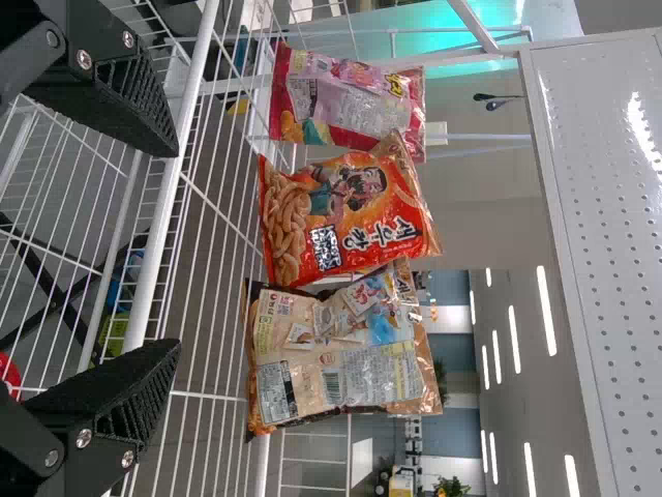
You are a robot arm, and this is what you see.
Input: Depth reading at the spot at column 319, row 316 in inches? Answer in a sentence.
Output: The photo places the spot at column 319, row 316 at a depth of 17.6 in.
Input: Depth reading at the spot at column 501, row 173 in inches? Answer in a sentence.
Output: The photo places the spot at column 501, row 173 at a depth of 65.0 in.
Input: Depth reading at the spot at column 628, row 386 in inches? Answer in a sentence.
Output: The photo places the spot at column 628, row 386 at a depth of 16.2 in.
